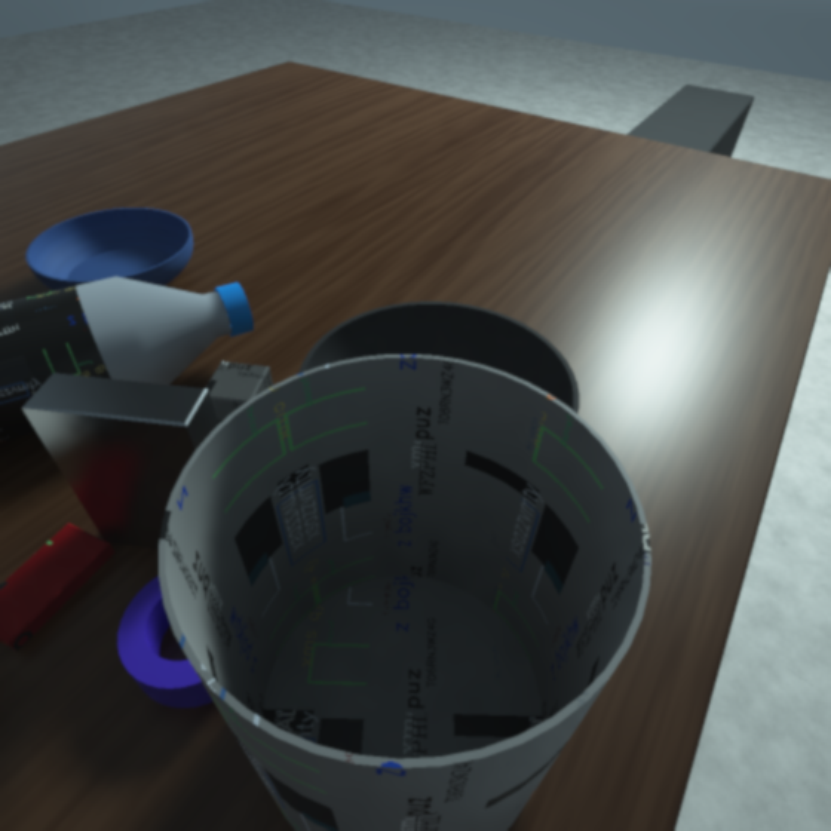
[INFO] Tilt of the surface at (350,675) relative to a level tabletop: 0 deg
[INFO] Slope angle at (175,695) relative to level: 89 deg
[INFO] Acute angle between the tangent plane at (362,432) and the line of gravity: 0 deg
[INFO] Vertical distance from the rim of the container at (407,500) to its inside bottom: 123 millimetres
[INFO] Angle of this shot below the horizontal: 44 deg
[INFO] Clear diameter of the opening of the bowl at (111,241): 106 millimetres
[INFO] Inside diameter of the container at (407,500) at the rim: 106 millimetres
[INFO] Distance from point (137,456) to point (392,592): 118 millimetres
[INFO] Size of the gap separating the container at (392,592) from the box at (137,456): 45 millimetres
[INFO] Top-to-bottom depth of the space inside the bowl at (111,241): 25 millimetres
